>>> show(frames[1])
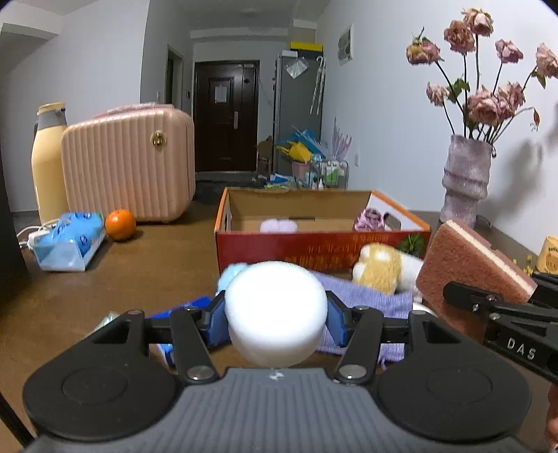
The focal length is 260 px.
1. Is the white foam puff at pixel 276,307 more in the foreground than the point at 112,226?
yes
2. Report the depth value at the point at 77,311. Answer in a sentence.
From the viewpoint of this photo, the point at 77,311 is 25.4 cm away.
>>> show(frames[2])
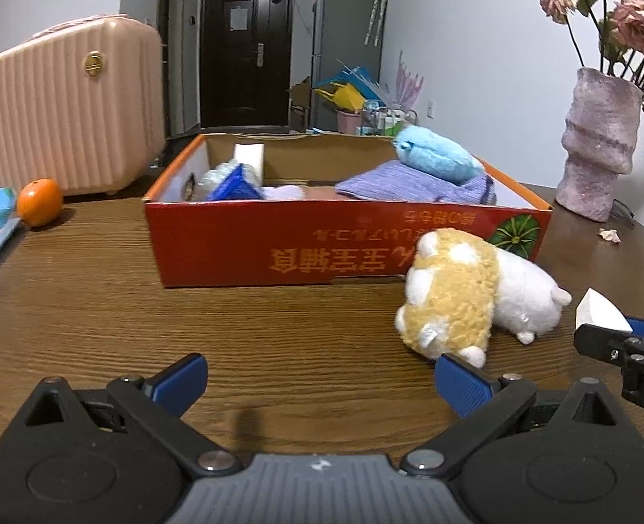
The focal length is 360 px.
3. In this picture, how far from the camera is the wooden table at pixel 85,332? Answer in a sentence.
The wooden table at pixel 85,332 lies at roughly 21.1 cm from the camera.
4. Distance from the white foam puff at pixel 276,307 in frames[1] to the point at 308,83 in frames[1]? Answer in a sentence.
The distance separating the point at 308,83 in frames[1] and the white foam puff at pixel 276,307 in frames[1] is roughly 316.3 cm.
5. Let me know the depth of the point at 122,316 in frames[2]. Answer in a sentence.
The range from the camera to the point at 122,316 in frames[2] is 22.9 cm.
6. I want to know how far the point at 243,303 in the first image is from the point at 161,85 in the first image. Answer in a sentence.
The segment joining the point at 243,303 in the first image and the point at 161,85 in the first image has a length of 355.3 cm.
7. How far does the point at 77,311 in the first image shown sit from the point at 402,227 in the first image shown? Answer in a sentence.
The estimated distance from the point at 77,311 in the first image shown to the point at 402,227 in the first image shown is 53.9 cm.
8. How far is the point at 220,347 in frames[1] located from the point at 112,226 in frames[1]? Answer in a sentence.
Measured in 3D, the distance from the point at 220,347 in frames[1] to the point at 112,226 in frames[1] is 33.3 cm.
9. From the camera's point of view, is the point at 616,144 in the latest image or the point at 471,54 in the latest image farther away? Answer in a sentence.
From the camera's viewpoint, the farther of the point at 471,54 in the latest image and the point at 616,144 in the latest image is the point at 471,54 in the latest image.
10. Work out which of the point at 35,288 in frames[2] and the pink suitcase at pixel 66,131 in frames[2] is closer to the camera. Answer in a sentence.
Of the point at 35,288 in frames[2] and the pink suitcase at pixel 66,131 in frames[2], the camera is closer to the point at 35,288 in frames[2].
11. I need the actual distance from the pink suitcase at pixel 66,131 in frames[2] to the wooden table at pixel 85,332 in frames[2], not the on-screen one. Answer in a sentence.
A straight line from the pink suitcase at pixel 66,131 in frames[2] to the wooden table at pixel 85,332 in frames[2] would be 30.1 cm long.
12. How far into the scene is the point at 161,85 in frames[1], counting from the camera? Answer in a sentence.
The camera is separated from the point at 161,85 in frames[1] by 272.1 cm.
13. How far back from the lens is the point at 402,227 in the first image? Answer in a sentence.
The depth at the point at 402,227 in the first image is 44.5 cm.
